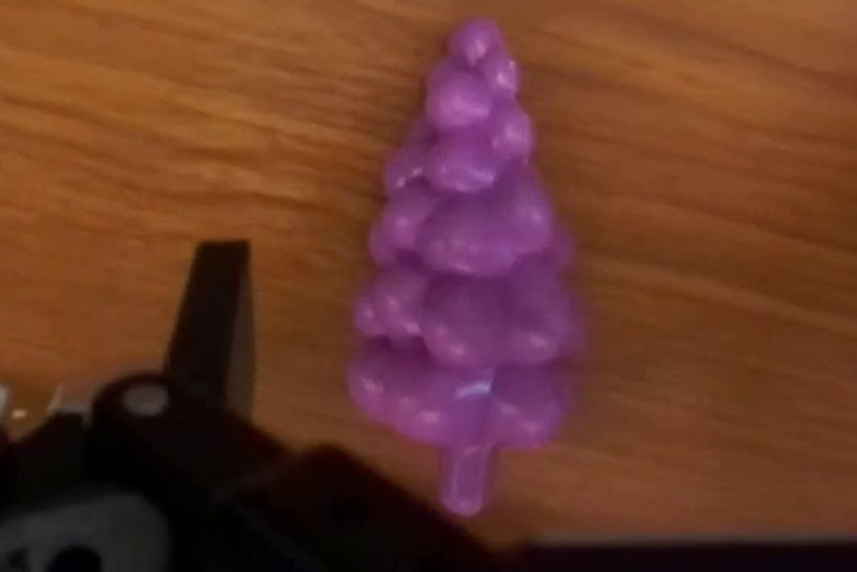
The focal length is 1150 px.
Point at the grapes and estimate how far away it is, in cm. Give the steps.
Position in the image: (468, 255)
Endpoints: (370, 253), (570, 282)
Span in the image = √((570 - 370)² + (282 - 253)²) = 202 px
Real span ≈ 3.3 cm
Distance = focal length · real span / span in the image = 1150 · 3.3 / 202 = 18.8 cm
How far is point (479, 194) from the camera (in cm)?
18.5
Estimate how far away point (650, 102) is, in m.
0.216
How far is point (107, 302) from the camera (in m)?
0.224
